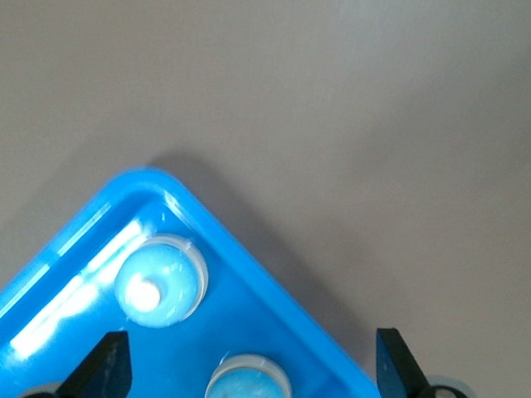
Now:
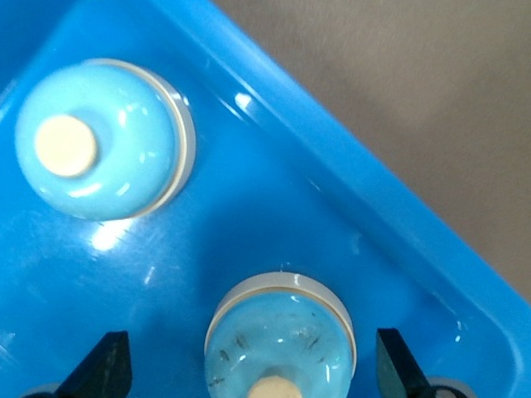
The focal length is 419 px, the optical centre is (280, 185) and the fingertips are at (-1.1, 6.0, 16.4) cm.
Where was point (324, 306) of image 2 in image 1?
[272, 379]
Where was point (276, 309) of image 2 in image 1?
[246, 379]
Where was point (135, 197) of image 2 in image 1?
[176, 316]
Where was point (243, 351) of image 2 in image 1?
out of view
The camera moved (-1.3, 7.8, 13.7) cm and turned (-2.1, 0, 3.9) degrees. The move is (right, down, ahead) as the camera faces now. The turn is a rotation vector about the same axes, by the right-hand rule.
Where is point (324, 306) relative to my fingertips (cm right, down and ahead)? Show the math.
Same point in image 1: (272, 379)
Lens distortion: small
With the camera's turn undone = (272, 379) rotated by (2.1, 0, -3.9) degrees = (285, 361)
Disparity in y = 361 - 306 = 55 px
Pixels from centre = 361 - 185 = 176 px
Depth = (focal length * move down - pixels from centre * move ahead) / disparity = (419 * 7.8 - 176 * 13.7) / 55 = (3268.2 - 2411.2) / 55 = 857 / 55 = 15.6 cm
Right of the camera = (x - centre x) * depth / focal length = (324 - 280) * 15.6 / 419 = 1.6 cm
Down from the camera = (y - centre y) * depth / focal length = (306 - 185) * 15.6 / 419 = 4.5 cm
Offset = (right, down, depth) - fingertips = (1.6, 4.5, 15.6) - (-1.1, 6.0, 16.4) = (2.7, -1.5, -0.8) cm
Between the fingers? maybe
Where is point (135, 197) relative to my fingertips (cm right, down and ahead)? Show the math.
Same point in image 1: (176, 316)
Lens distortion: small
With the camera's turn undone = (176, 316) rotated by (2.1, 0, -3.9) degrees = (186, 306)
Disparity in y = 306 - 197 = 109 px
Pixels from centre = 306 - 185 = 121 px
Depth = (focal length * move down - pixels from centre * move ahead) / disparity = (419 * 7.8 - 121 * 13.7) / 109 = (3268.2 - 1657.7) / 109 = 1610.5 / 109 = 14.8 cm
Right of the camera = (x - centre x) * depth / focal length = (135 - 280) * 14.8 / 419 = -5.1 cm
Down from the camera = (y - centre y) * depth / focal length = (197 - 185) * 14.8 / 419 = 0.4 cm
Offset = (right, down, depth) - fingertips = (-5.1, 0.4, 14.8) - (-1.1, 6.0, 16.4) = (-4.0, -5.6, -1.6) cm
Between the fingers? no
